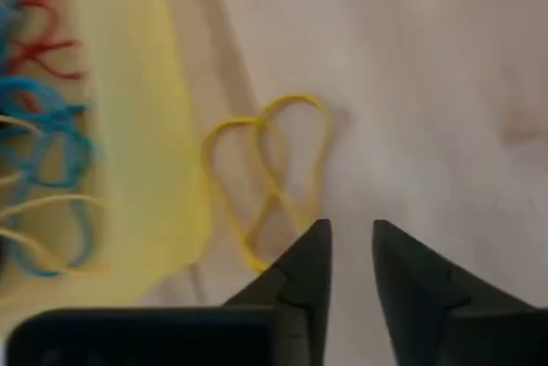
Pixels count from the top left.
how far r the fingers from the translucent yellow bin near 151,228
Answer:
Approx. 9.0 centimetres
